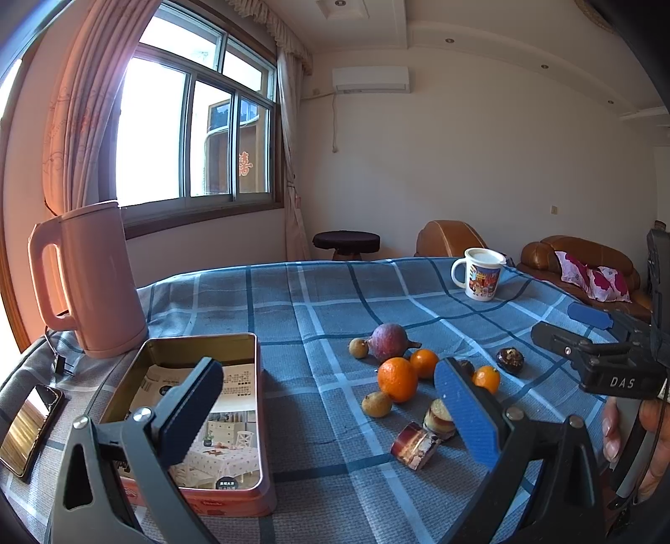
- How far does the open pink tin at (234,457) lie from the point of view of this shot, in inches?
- Depth: 6.8 inches.
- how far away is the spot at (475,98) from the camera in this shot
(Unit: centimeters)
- Roughly 176.6 centimeters.
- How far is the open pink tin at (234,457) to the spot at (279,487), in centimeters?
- Around 4.9 centimeters, point to point.
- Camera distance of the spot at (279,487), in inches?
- Estimated at 6.0 inches.
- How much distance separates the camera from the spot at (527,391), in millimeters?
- It's about 221 millimeters away.
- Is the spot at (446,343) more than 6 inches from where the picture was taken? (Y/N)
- Y
